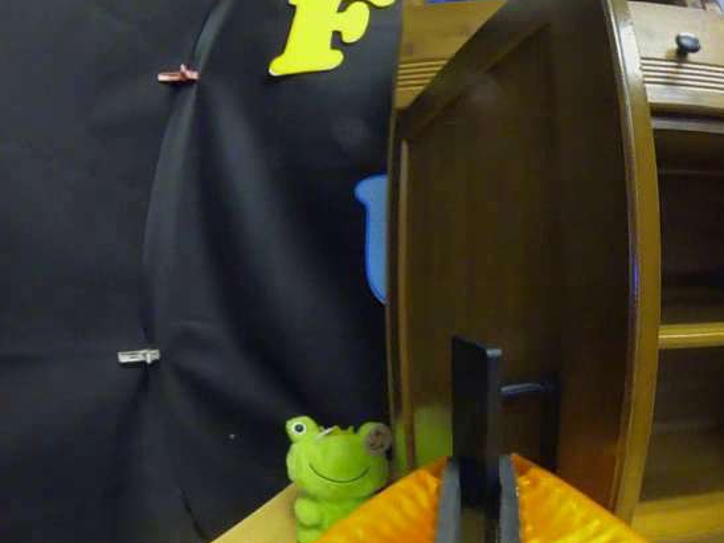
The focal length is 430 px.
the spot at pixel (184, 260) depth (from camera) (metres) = 0.942
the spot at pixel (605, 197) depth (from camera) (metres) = 0.119
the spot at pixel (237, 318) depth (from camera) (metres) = 0.953
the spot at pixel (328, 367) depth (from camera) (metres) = 0.928
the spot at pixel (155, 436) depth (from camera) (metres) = 0.876
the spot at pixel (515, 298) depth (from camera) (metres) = 0.181
